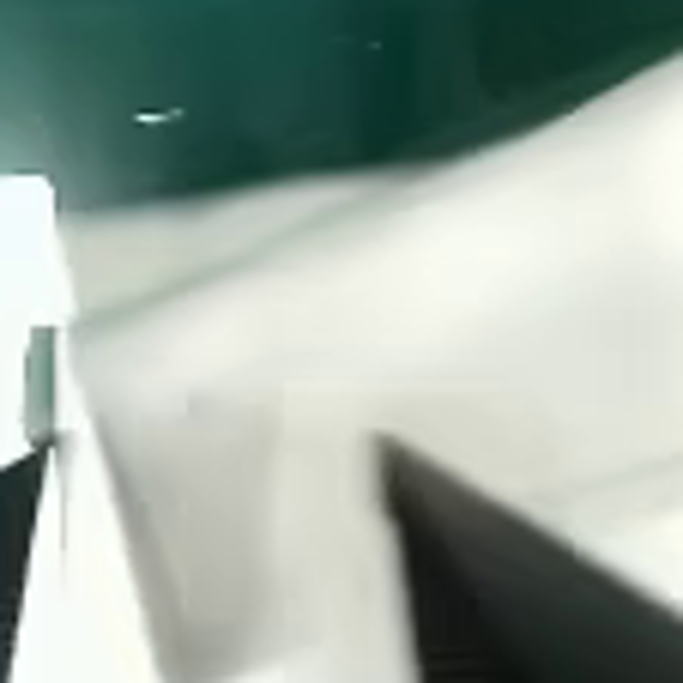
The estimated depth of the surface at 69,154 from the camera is 28.9 centimeters.
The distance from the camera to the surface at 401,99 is 29.4 centimeters.
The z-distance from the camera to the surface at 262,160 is 29.2 centimeters.
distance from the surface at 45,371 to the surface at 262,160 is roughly 6.1 centimeters
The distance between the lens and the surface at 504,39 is 29.6 centimeters.
